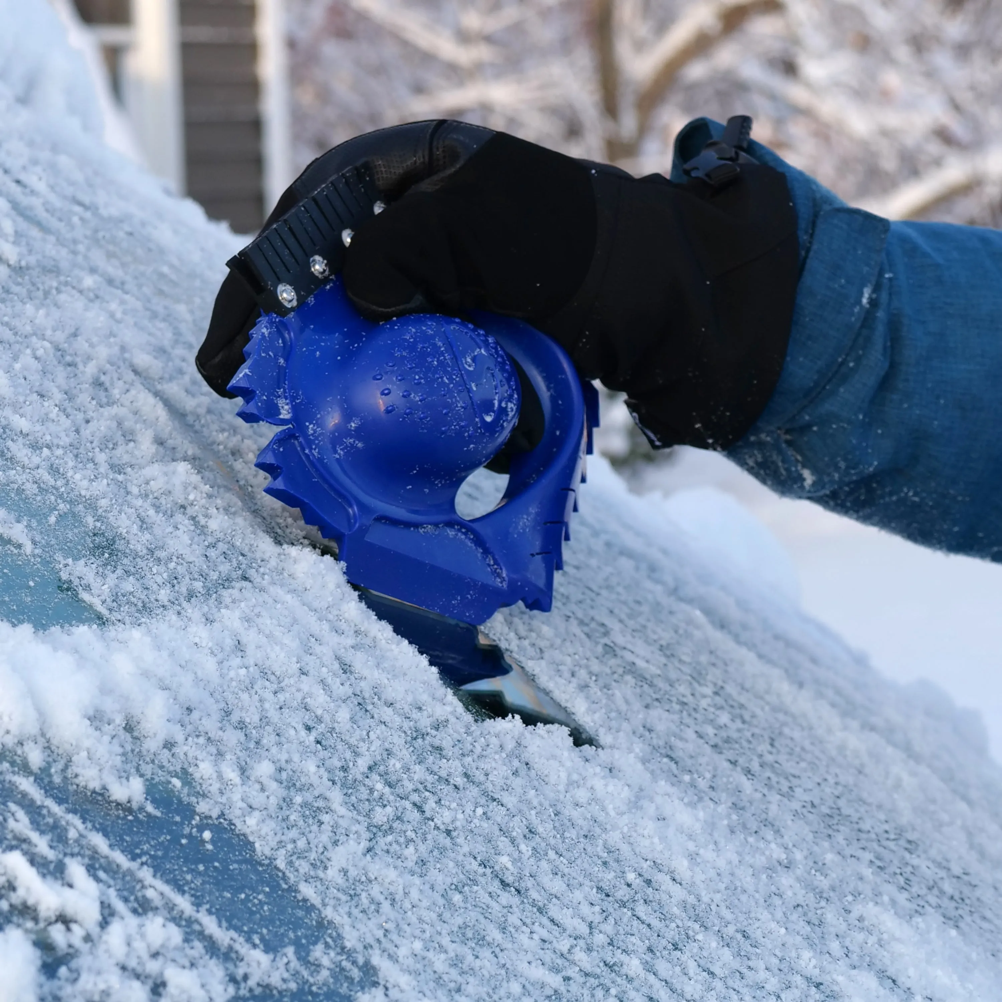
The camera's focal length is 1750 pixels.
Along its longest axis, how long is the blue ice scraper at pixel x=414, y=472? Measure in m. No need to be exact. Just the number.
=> 0.23
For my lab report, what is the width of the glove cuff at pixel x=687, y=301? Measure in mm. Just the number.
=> 111
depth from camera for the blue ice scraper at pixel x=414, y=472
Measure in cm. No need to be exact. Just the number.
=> 66
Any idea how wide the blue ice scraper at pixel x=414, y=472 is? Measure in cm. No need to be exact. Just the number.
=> 11
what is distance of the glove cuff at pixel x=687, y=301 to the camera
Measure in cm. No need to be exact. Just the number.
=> 72
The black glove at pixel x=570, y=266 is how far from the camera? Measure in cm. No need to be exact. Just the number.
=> 70
